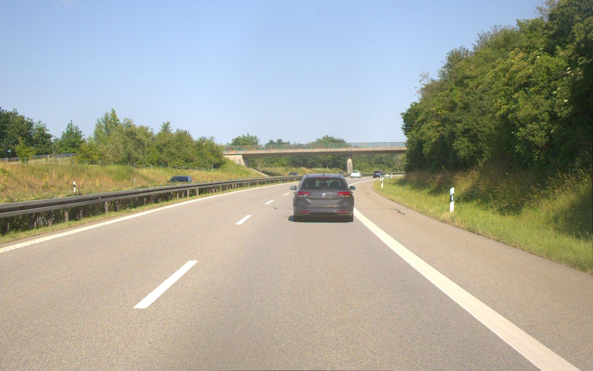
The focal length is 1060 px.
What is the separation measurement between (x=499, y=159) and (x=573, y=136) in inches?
712

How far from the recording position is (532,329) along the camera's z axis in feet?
33.8

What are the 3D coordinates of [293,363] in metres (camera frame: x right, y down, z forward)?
(0.00, 1.42, 8.37)

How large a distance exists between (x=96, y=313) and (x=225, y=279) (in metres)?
3.59

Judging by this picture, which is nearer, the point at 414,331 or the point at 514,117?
the point at 414,331

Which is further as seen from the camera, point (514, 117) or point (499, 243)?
point (514, 117)

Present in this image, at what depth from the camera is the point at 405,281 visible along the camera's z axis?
14594mm

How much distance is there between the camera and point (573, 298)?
1282 centimetres

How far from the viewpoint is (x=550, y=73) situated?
41.0m

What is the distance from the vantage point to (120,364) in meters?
8.27

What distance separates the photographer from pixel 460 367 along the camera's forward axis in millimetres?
8266

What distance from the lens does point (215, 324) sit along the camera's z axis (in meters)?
10.4

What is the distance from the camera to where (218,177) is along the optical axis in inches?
2578

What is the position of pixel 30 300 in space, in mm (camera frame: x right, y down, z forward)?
(-2979, 1334, 11950)

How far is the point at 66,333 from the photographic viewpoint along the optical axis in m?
9.61

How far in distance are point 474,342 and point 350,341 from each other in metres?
1.10

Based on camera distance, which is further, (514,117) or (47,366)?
(514,117)

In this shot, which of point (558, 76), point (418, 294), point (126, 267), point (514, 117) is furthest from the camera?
point (514, 117)

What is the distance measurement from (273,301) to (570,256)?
25.5 ft

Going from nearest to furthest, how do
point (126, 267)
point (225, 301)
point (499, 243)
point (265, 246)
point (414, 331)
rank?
point (414, 331), point (225, 301), point (126, 267), point (265, 246), point (499, 243)

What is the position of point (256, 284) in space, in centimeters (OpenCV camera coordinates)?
(-51, 135, 1401)

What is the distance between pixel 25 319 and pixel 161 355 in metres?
2.48

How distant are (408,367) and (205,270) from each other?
25.4 feet
